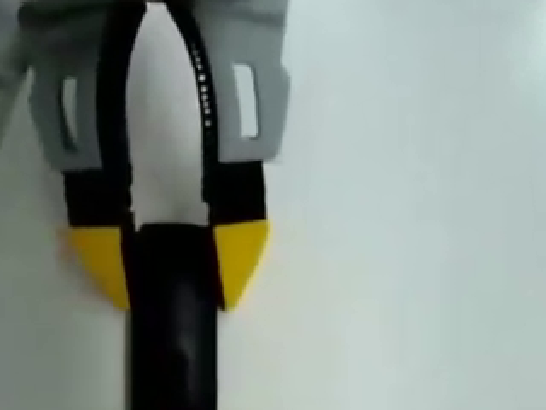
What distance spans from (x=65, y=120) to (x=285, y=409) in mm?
161

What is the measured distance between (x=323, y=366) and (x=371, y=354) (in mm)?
27

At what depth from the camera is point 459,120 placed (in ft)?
0.822

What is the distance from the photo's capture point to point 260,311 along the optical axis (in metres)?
0.171

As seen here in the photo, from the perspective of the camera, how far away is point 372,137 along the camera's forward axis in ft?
0.736

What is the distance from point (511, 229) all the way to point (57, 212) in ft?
0.968

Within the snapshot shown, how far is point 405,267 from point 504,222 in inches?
3.97

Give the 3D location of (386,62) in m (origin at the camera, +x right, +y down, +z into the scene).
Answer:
(0.092, -0.110, 0.257)

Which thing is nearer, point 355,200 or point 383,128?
point 355,200

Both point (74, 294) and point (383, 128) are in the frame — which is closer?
point (74, 294)

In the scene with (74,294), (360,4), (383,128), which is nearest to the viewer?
(74,294)

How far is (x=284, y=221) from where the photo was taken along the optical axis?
0.191 m

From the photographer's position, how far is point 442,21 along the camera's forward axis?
30.5 cm

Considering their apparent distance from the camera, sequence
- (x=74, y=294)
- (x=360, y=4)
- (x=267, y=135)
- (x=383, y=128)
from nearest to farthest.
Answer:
(x=267, y=135), (x=74, y=294), (x=383, y=128), (x=360, y=4)

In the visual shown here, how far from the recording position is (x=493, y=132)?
0.256 metres

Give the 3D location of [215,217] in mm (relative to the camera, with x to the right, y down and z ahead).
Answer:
(-22, 5, 136)

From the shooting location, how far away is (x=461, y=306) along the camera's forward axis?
0.635 ft

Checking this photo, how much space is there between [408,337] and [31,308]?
200 millimetres

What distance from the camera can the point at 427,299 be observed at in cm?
19.1

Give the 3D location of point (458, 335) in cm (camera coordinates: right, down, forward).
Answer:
(11.4, 7.2, 18.6)

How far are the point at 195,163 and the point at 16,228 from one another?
10.6 centimetres

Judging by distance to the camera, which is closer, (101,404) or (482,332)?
(101,404)

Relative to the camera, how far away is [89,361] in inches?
5.64
